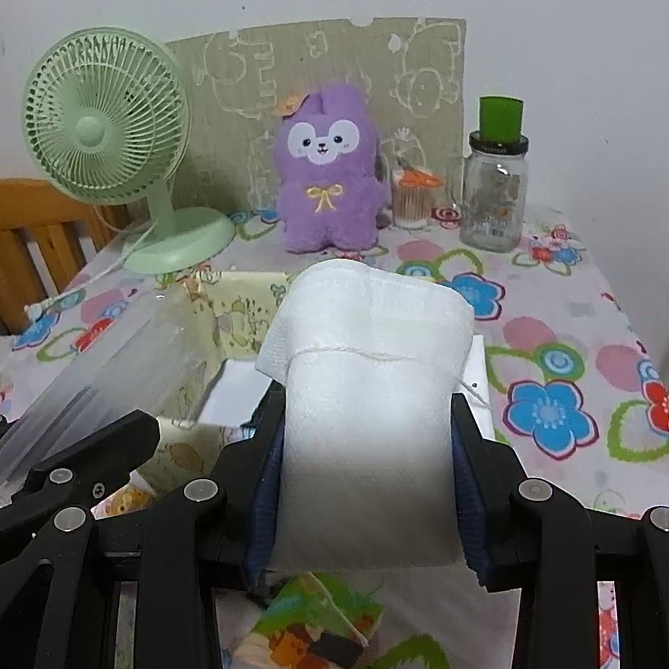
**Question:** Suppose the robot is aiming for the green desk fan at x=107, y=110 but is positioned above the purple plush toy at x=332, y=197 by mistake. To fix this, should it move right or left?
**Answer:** left

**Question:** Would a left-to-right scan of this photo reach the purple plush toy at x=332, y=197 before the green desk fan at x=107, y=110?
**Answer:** no

